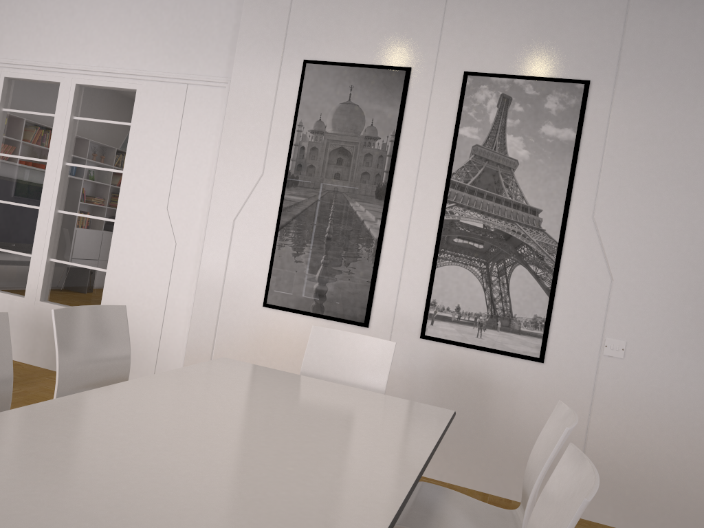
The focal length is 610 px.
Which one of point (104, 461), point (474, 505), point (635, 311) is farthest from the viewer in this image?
point (635, 311)

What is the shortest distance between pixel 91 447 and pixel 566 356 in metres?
2.92

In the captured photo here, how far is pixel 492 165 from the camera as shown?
392 cm

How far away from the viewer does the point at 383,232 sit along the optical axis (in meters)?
4.11

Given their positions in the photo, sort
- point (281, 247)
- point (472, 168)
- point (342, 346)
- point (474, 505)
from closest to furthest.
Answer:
1. point (474, 505)
2. point (342, 346)
3. point (472, 168)
4. point (281, 247)

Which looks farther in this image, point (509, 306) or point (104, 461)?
point (509, 306)

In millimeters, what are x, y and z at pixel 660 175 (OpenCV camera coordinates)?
(1849, -453, 3655)

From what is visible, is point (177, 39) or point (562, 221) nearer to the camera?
point (562, 221)

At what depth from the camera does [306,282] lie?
4.24 metres

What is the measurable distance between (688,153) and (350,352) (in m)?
2.32

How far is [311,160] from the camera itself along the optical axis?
14.0 ft

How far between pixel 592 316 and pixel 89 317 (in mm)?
2833

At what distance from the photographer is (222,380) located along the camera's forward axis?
2.64 meters

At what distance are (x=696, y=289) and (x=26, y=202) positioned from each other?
513 cm

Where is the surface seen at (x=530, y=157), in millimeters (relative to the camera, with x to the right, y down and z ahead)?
(1128, -591, 3854)

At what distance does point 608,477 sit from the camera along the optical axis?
3654 millimetres

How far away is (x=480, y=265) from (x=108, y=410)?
2.55 meters

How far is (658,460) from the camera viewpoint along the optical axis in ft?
11.8

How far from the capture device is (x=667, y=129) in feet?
12.0

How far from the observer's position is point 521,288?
383cm

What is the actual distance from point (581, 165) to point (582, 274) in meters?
0.68

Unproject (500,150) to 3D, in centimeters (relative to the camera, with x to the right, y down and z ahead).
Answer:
(95, -64, 391)

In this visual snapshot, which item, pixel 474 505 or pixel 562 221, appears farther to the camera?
pixel 562 221
